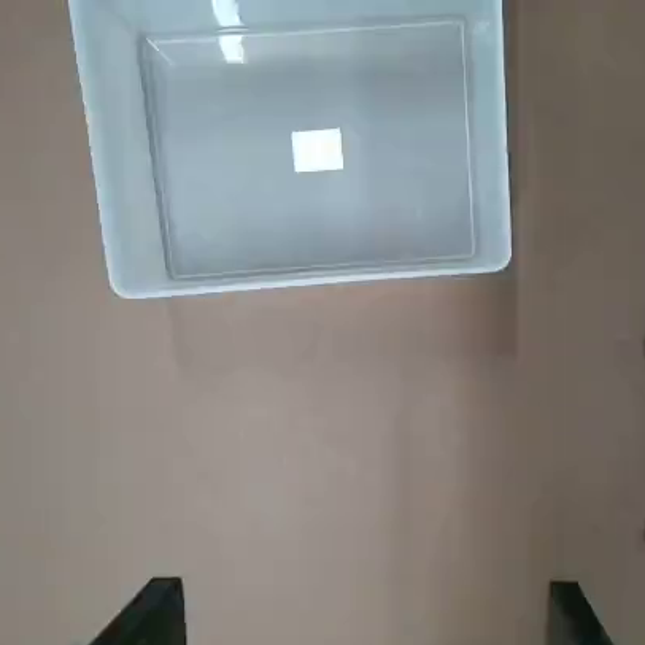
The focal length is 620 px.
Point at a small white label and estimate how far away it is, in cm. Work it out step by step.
Location: (316, 146)
Endpoints: (293, 152), (342, 149)
Size in the image = √((342 − 293)² + (152 − 149)²) = 49 px
Physical size ≈ 4.6 cm
Distance = focal length × physical size / size in the image = 620 × 4.6 / 49 = 58.2 cm
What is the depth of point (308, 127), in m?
0.568
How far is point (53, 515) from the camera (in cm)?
62.6
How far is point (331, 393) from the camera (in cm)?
61.1
